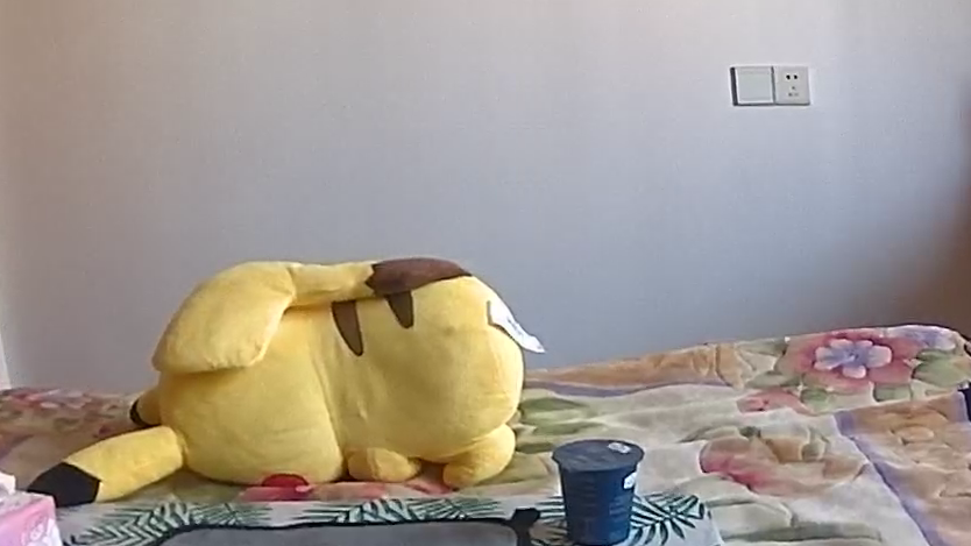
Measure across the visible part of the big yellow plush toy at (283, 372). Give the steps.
Physical size ≈ 21.4 cm
Edge pixels: (279, 262), (288, 474)
Size in the image = √((288 − 279)² + (474 − 262)²) = 212 px
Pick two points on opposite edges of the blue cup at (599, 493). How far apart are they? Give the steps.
Physical size ≈ 5.3 cm
Edge pixels: (561, 493), (633, 493)
Size in the image = 633 − 561 = 72 px
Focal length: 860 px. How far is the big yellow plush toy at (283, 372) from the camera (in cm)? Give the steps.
Depth = focal length × physical size / size in the image = 860 × 21.4 / 212 = 86.8 cm
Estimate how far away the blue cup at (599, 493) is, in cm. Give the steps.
Depth = focal length × physical size / size in the image = 860 × 5.3 / 72 = 63.3 cm
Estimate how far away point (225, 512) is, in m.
0.731
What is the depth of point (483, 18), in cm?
167.8
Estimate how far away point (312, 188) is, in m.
1.810
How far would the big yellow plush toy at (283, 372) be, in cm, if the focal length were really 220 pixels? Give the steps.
Depth = focal length × physical size / size in the image = 220 × 21.4 / 212 = 22.2 cm
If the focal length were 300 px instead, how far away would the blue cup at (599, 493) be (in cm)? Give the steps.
Depth = focal length × physical size / size in the image = 300 × 5.3 / 72 = 22.1 cm
